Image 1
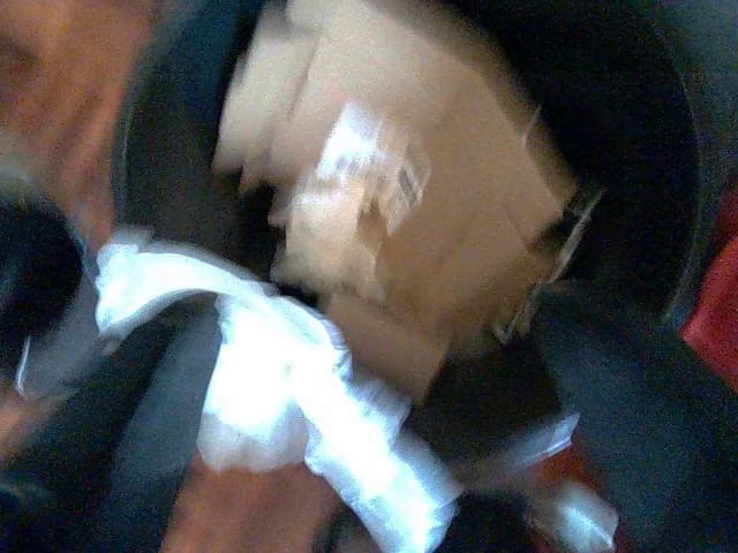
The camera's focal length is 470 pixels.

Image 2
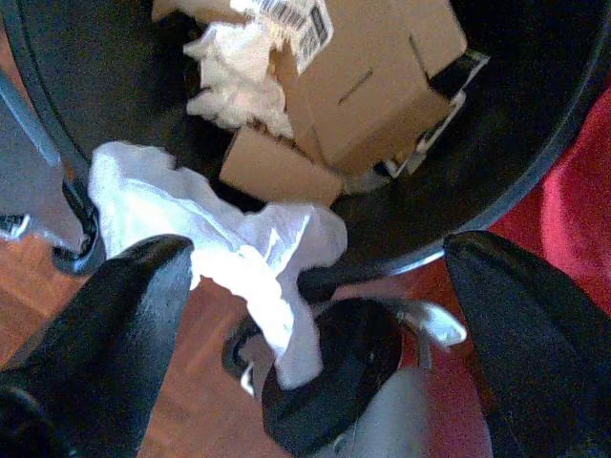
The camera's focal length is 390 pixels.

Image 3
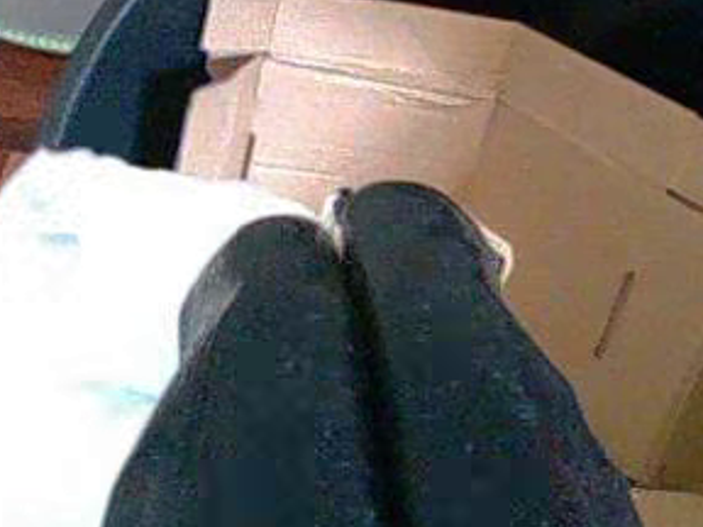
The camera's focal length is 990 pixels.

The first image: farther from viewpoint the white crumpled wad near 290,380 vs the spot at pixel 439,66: spot at pixel 439,66
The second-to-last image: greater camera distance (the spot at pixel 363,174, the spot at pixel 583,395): spot at pixel 363,174
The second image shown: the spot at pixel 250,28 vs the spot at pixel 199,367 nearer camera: spot at pixel 250,28
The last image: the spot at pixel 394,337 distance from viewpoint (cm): 7
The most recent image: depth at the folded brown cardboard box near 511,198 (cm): 39
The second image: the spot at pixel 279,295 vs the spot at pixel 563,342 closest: spot at pixel 563,342
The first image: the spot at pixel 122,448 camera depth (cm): 6
